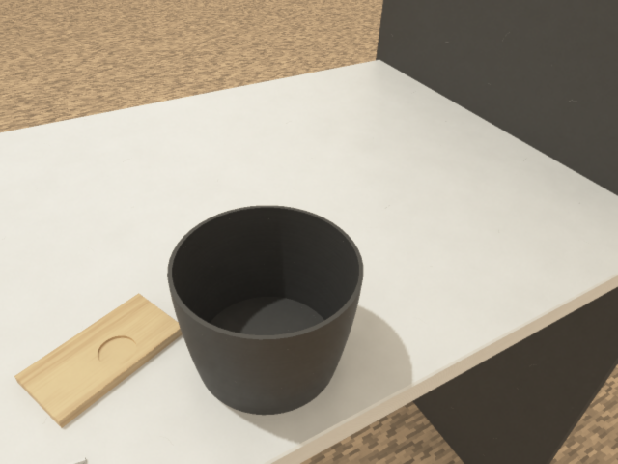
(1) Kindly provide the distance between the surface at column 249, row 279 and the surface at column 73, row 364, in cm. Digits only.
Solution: 17.0
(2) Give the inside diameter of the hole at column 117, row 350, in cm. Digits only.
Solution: 3.3
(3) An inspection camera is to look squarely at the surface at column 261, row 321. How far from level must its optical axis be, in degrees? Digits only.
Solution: 90
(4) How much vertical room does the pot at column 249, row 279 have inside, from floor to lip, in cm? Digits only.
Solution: 10.3
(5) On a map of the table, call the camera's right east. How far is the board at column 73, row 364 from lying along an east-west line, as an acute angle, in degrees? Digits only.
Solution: 52
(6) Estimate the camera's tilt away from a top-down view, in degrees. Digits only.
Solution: 51
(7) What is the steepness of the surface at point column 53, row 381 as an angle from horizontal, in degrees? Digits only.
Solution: 0
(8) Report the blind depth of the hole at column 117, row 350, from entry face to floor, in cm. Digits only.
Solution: 0.3
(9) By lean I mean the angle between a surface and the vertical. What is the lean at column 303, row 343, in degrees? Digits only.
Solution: 2
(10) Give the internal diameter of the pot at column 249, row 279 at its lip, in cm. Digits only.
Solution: 14.5
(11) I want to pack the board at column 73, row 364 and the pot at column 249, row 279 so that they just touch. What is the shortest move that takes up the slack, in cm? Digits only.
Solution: 1.7
